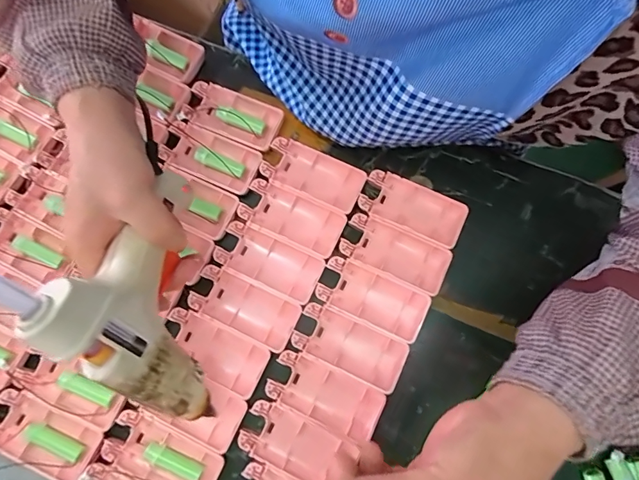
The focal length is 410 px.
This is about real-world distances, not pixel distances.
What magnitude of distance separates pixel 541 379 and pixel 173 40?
436 millimetres

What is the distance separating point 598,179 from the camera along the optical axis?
30.28 inches

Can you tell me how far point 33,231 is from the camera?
14.61 inches

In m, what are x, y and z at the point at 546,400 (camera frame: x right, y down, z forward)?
(0.118, 0.084, 0.212)

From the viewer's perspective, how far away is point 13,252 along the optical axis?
1.205ft

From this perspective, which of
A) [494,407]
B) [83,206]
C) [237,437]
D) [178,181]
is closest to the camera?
[494,407]

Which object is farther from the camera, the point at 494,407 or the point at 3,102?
the point at 3,102

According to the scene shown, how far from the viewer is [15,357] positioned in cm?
35.3

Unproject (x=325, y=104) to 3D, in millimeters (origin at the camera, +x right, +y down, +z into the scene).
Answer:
(5, -119, 359)

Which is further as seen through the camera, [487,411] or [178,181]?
[178,181]

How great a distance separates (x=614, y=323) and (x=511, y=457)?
0.094m

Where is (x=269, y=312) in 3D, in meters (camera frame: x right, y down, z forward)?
(-0.044, 0.064, 0.357)

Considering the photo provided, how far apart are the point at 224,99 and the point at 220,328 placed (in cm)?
22.0

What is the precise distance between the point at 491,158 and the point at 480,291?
0.127 m

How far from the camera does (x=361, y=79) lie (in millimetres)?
321

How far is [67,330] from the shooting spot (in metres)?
0.212

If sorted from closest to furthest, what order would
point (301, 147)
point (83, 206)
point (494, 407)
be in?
point (494, 407) → point (83, 206) → point (301, 147)

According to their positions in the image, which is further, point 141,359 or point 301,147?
point 301,147

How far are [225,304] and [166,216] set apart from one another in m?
0.130

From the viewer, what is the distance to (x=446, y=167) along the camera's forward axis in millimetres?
393

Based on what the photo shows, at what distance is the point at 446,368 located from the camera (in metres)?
0.353

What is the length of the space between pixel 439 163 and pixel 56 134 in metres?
0.368

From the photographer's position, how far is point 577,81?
0.788ft
